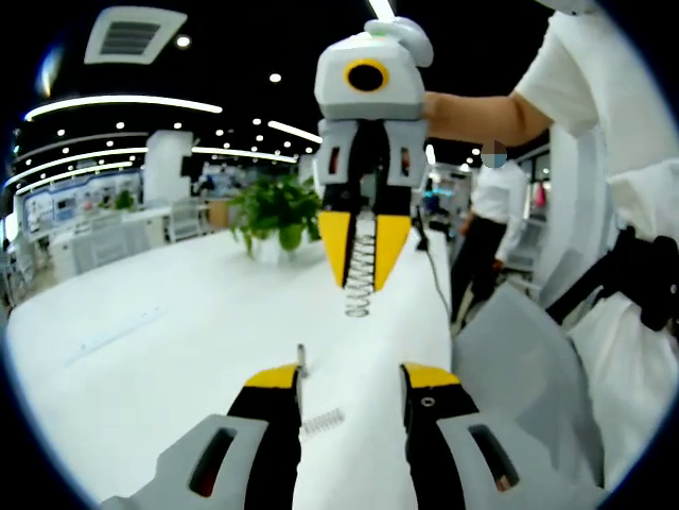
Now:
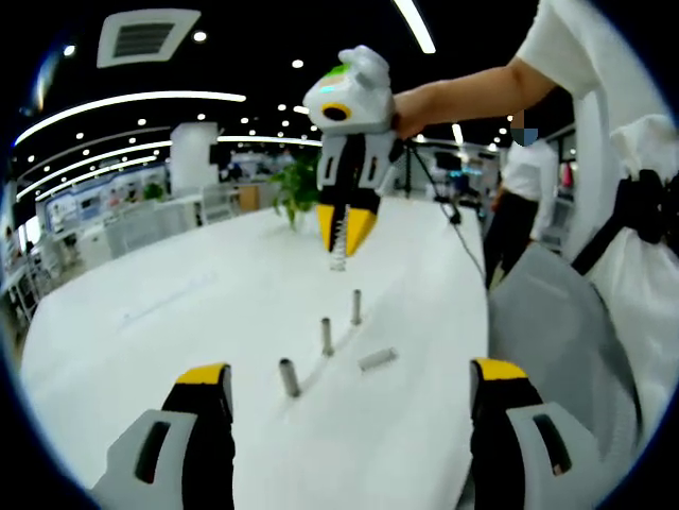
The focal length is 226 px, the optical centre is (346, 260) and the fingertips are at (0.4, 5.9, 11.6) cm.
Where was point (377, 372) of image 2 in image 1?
[323, 435]
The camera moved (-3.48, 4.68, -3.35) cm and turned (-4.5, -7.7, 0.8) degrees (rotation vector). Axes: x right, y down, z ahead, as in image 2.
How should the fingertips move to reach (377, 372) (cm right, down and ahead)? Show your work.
In image 1: (323, 435)
Lens distortion: too large to triangulate
Depth by eye ≈ 25.4 cm
Right of the camera ≈ 3.8 cm
Down from the camera ≈ 13.9 cm
Offset = (right, down, depth) − fingertips = (3.8, 13.9, 25.4) − (0.4, 5.9, 11.6) = (3.4, 8.0, 13.8) cm
Would the fingertips close on that exact spot? no
